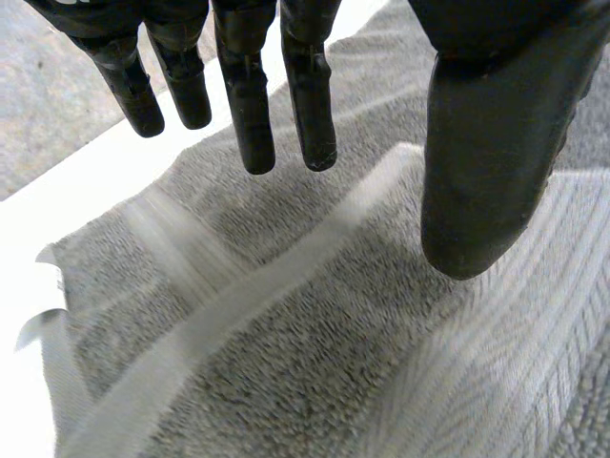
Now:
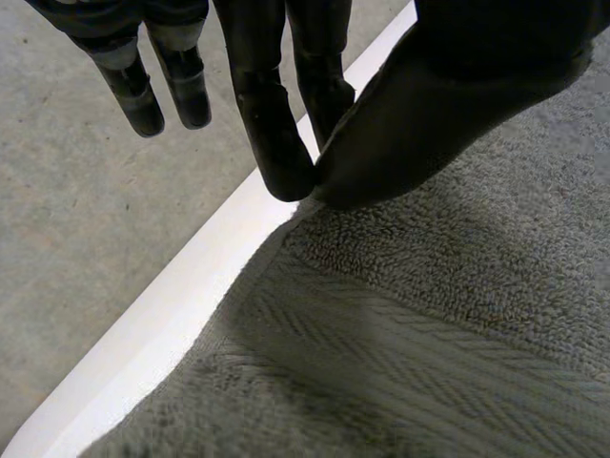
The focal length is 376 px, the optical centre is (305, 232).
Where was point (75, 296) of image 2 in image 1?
out of view
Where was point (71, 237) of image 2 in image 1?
out of view
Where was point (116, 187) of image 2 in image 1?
[27, 35]
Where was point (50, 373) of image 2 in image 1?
out of view
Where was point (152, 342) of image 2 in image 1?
[47, 218]
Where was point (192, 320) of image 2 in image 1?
[98, 199]
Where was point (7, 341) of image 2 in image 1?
out of view
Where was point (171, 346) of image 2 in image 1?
[68, 223]
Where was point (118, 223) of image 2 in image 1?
[25, 82]
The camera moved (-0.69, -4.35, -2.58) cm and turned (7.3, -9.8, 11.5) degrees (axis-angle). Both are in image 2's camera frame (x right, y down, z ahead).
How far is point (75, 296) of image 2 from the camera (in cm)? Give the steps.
Same point in image 1: out of view, so can't triangulate
Estimated depth ~ 51.9 cm
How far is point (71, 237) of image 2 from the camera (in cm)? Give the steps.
Same point in image 1: out of view, so can't triangulate
Estimated depth ~ 50.6 cm
